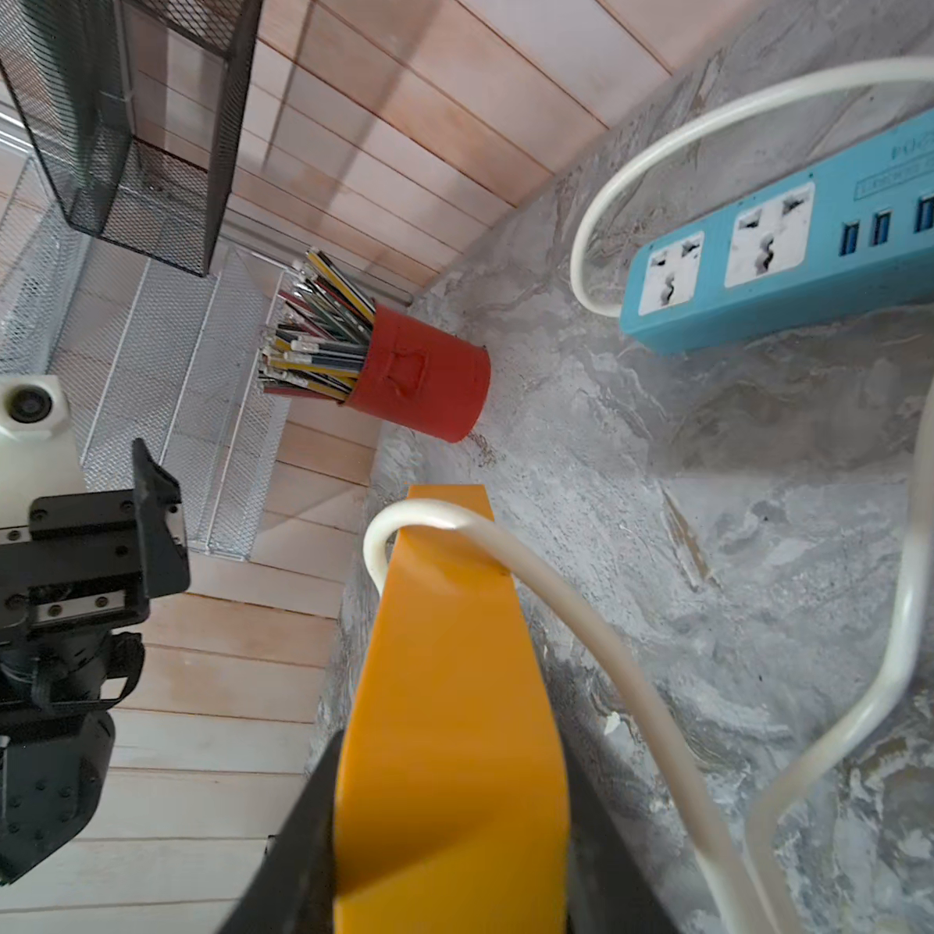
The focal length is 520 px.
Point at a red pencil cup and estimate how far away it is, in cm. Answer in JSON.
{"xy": [427, 376], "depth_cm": 44.7}
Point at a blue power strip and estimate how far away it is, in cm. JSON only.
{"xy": [932, 206], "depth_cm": 16.9}
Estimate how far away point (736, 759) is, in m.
0.209
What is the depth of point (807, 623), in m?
0.198
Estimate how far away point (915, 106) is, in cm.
20.8
